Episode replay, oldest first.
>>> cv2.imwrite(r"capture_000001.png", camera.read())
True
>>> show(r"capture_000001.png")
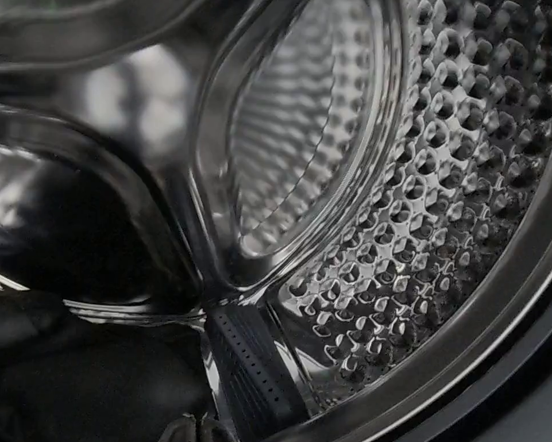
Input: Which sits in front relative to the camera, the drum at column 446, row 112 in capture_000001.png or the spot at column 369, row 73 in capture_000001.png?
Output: The drum at column 446, row 112 in capture_000001.png, by the look of it.
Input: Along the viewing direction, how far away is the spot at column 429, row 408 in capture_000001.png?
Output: Its depth is about 0.127 m.
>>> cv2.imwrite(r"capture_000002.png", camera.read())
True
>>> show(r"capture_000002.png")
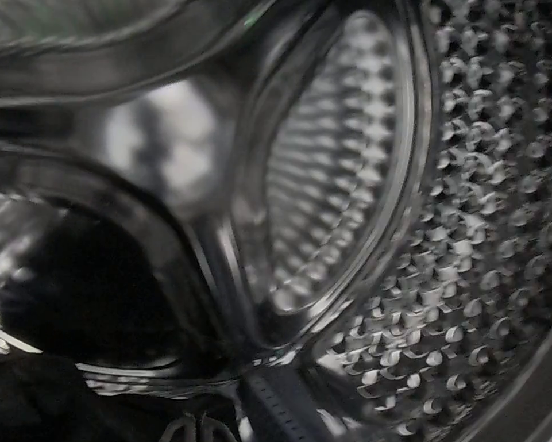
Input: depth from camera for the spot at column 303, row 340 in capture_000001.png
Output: Somewhere near 0.292 m.
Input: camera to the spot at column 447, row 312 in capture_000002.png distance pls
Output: 0.237 m or so.
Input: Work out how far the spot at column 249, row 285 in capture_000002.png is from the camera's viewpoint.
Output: It's roughly 0.257 m from the lens.
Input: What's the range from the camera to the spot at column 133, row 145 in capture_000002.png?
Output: It's 0.173 m away.
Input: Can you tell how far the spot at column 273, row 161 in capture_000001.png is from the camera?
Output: Close to 0.292 m.
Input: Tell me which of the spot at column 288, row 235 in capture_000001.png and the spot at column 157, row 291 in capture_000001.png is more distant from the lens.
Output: The spot at column 288, row 235 in capture_000001.png, it's more distant.
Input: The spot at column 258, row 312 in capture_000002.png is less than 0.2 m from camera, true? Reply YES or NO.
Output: NO
